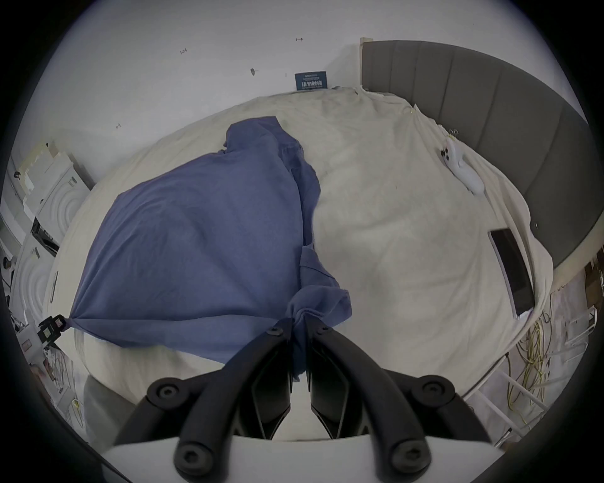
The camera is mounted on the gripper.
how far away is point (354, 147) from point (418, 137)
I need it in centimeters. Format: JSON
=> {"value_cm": 17.8}
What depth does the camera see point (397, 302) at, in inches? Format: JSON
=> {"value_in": 6.6}
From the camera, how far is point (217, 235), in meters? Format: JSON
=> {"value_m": 0.228}
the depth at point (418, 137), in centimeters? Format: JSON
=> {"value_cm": 31.1}
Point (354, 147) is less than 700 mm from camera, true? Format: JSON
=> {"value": true}
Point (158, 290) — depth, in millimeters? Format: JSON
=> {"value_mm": 197}
